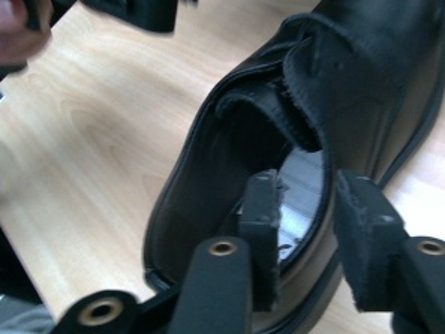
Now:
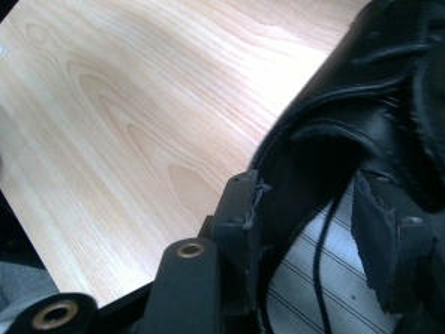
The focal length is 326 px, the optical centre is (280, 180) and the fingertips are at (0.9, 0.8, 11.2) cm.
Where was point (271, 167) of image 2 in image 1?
[208, 143]
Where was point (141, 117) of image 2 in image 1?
[121, 139]
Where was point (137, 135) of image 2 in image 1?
[117, 154]
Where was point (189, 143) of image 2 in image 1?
[160, 156]
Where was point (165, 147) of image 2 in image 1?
[140, 161]
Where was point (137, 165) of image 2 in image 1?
[116, 178]
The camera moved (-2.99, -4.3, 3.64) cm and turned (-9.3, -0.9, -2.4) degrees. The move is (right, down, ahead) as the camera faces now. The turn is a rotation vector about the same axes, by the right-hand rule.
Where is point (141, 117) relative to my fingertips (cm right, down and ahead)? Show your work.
Match in image 1: (121, 139)
Lens distortion: small
Without the rotation = (121, 139) rotated by (9.3, 0.9, 2.4) degrees = (125, 77)
Disparity in y = 77 - 117 = -40 px
Pixels from centre = 77 - 180 = -103 px
Depth = (focal length * move down - pixels from centre * move ahead) / disparity = (326 * (-4.3) - (-103) * 3.64) / (-40) = (-1401.8 - (-374.92)) / (-40) = -1026.88 / (-40) = 25.7 cm
Right of the camera = (x - centre x) * depth / focal length = (141 - 280) * 25.7 / 326 = -11.0 cm
Down from the camera = (y - centre y) * depth / focal length = (117 - 180) * 25.7 / 326 = -5.0 cm
From the fingertips = (right, down, depth) - fingertips = (-11.0, -5.0, 25.7) - (0.9, 0.8, 11.2) = (-11.9, -5.8, 14.5) cm
Would the fingertips close on that exact spot? no
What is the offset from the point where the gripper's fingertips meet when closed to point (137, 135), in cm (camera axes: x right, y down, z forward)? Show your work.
Match in image 1: (117, 154)
Lens distortion: small
Without the rotation = (117, 154) rotated by (9.3, 0.9, 2.4) degrees = (121, 93)
Disparity in y = 93 - 135 = -42 px
Pixels from centre = 93 - 180 = -87 px
Depth = (focal length * move down - pixels from centre * move ahead) / disparity = (326 * (-4.3) - (-87) * 3.64) / (-42) = (-1401.8 - (-316.68)) / (-42) = -1085.12 / (-42) = 25.8 cm
Right of the camera = (x - centre x) * depth / focal length = (137 - 280) * 25.8 / 326 = -11.3 cm
Down from the camera = (y - centre y) * depth / focal length = (135 - 180) * 25.8 / 326 = -3.6 cm
From the fingertips = (right, down, depth) - fingertips = (-11.3, -3.6, 25.8) - (0.9, 0.8, 11.2) = (-12.2, -4.4, 14.6) cm
Would the fingertips close on that exact spot? no
